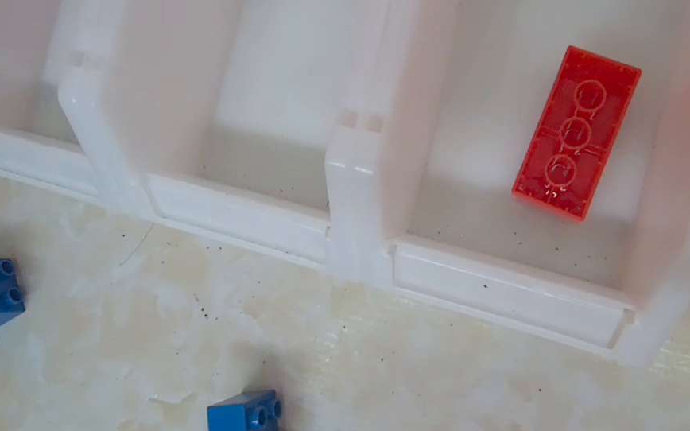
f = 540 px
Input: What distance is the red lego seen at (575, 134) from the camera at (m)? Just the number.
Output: 0.220
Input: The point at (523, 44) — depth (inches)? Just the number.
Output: 9.8
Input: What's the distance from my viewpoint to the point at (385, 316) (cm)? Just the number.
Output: 26.1
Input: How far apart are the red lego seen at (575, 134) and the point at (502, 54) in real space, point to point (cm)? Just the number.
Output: 5.6
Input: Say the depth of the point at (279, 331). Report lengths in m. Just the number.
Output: 0.277
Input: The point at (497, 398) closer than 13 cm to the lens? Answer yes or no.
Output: no
